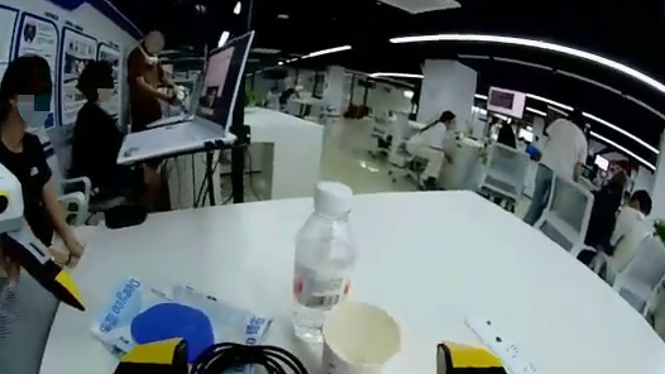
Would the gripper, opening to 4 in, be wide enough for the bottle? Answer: yes
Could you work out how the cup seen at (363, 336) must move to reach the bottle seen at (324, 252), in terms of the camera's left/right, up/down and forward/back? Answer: 1.3 in to the left / 2.8 in up / 0.7 in forward
